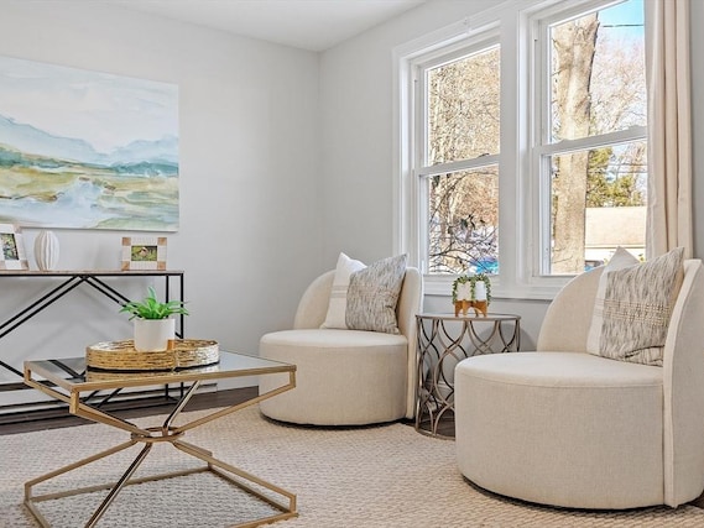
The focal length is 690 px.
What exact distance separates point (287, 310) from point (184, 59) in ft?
6.02

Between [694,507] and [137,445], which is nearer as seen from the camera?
[694,507]

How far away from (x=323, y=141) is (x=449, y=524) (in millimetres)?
3462

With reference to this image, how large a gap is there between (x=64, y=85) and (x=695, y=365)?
3.61 metres

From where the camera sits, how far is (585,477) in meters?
2.16

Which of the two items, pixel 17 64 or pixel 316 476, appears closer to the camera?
pixel 316 476

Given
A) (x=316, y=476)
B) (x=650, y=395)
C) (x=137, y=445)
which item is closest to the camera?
(x=650, y=395)

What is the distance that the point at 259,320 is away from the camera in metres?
4.83

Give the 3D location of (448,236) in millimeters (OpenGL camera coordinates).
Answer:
(588, 166, -4192)

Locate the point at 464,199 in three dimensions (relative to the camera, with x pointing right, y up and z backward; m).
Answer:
(0.67, 0.38, -4.09)

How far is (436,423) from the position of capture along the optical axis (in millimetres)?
3235

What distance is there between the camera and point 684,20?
275 centimetres

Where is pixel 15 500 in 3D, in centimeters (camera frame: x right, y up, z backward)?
(-113, -79, -234)

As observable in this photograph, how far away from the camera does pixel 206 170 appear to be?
4607 millimetres

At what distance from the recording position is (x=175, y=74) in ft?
14.7

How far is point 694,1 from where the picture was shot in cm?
276

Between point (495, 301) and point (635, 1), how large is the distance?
62.9 inches

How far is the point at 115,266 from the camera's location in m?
4.21

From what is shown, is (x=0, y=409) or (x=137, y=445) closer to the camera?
(x=137, y=445)

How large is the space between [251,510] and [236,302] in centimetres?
259

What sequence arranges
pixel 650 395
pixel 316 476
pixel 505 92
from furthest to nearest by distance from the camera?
pixel 505 92, pixel 316 476, pixel 650 395

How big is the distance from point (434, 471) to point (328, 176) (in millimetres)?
2810

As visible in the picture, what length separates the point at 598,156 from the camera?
331 cm
